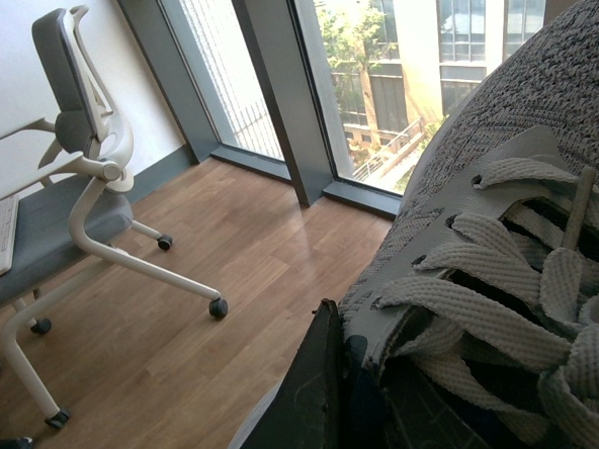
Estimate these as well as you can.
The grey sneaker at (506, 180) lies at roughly 0.091 m from the camera.
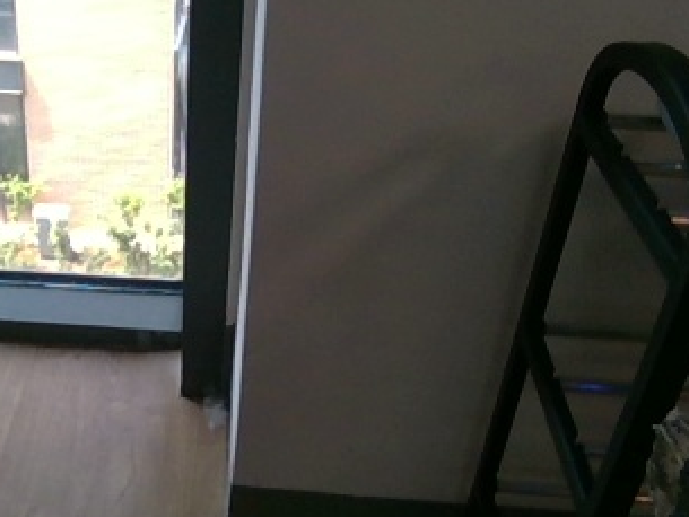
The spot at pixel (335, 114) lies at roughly 0.536 m from the camera.
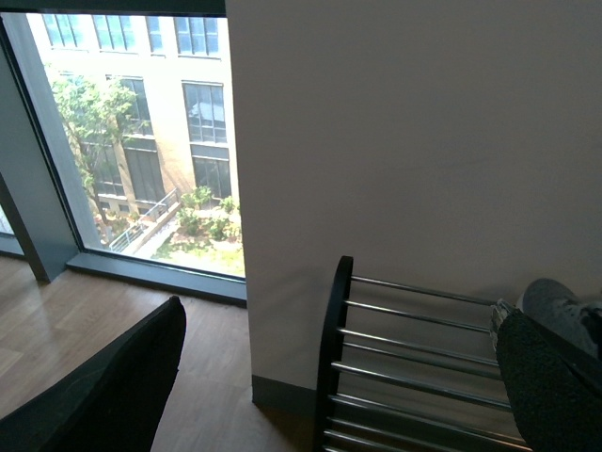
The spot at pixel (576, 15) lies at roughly 0.391 m from the camera.
